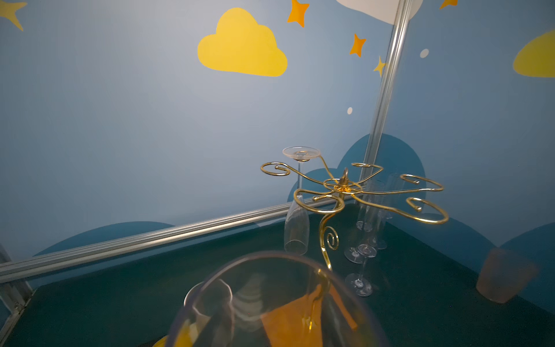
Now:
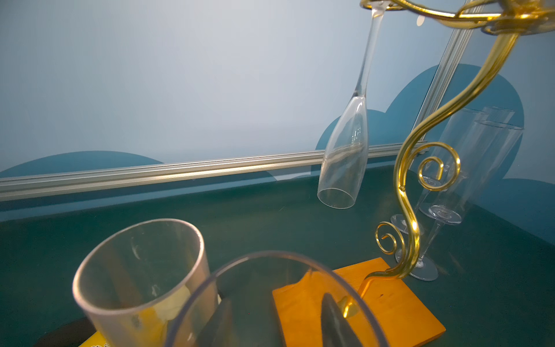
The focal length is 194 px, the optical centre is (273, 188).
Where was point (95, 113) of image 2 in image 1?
[128, 198]
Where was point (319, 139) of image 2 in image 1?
[290, 192]
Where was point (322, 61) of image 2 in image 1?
[285, 144]
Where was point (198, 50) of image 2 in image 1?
[201, 150]
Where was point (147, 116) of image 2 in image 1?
[163, 194]
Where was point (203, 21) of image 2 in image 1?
[204, 134]
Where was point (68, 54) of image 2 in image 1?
[117, 165]
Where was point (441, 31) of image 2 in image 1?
[365, 116]
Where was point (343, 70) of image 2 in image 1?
[301, 147]
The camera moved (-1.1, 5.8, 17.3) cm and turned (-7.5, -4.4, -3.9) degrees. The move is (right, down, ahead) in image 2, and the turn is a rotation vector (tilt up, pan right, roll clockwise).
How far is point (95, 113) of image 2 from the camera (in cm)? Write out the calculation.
In image 1: (128, 198)
Lens distortion: small
With the camera's turn undone = (128, 198) rotated by (7.5, 4.4, 3.9) degrees = (150, 164)
Disparity in x = 150 - 95 = 55 px
Pixels from centre = 150 - 273 = -123 px
Depth = (focal length * move right - pixels from centre * move ahead) / disparity = (194 * (-1.1) - (-123) * 17.3) / 55 = (-213.4 - (-2127.9)) / 55 = 1914.5 / 55 = 34.8 cm
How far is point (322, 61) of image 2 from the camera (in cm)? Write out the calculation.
In image 1: (285, 144)
Lens distortion: small, but non-square pixels can throw off triangulation
Estimated depth: about 45.4 cm
